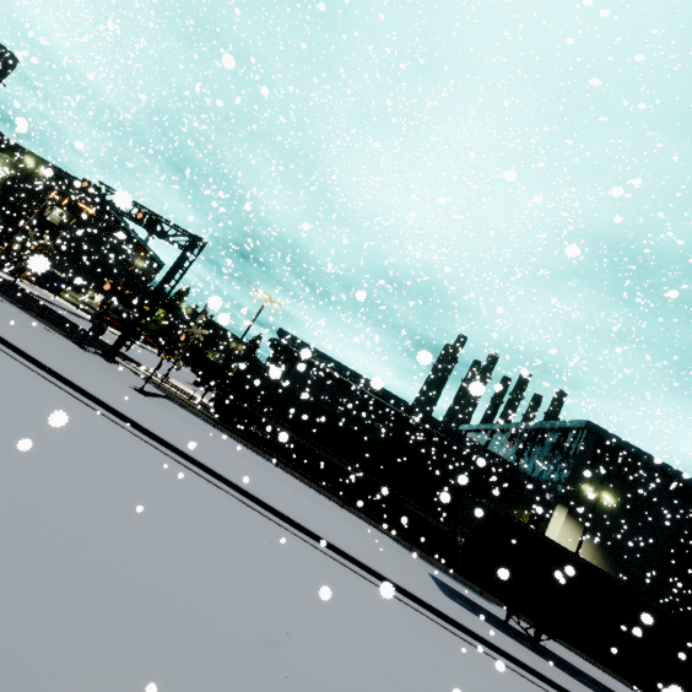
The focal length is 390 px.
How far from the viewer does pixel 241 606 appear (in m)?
6.22

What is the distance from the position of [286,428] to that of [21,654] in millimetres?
24160

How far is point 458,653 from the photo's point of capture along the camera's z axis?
10.5 m

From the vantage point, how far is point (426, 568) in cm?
2044

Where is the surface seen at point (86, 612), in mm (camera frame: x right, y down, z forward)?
(-2806, 2871, 4195)

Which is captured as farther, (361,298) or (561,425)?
(561,425)

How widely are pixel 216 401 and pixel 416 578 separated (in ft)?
58.8

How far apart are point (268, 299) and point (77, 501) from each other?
26997 mm

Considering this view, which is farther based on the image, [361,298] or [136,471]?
[136,471]

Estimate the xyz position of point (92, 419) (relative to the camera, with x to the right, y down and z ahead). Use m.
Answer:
(-7.12, 2.05, 10.73)

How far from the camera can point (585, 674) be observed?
16.6 meters

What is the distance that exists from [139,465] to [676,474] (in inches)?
1698

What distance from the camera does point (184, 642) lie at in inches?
184

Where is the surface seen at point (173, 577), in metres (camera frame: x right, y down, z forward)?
(-2.59, 3.44, 5.84)

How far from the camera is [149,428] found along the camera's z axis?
1212cm

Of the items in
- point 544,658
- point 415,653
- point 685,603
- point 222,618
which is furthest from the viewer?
point 685,603

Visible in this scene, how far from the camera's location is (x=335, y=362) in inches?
1796

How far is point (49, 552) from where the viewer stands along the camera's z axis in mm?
4711

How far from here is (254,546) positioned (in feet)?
29.4

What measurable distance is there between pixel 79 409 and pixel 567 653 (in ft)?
79.4

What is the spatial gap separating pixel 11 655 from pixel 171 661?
5.25 ft

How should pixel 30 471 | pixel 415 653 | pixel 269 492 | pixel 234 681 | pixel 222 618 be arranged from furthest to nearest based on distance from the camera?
pixel 269 492, pixel 415 653, pixel 30 471, pixel 222 618, pixel 234 681

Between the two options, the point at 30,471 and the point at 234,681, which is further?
the point at 30,471
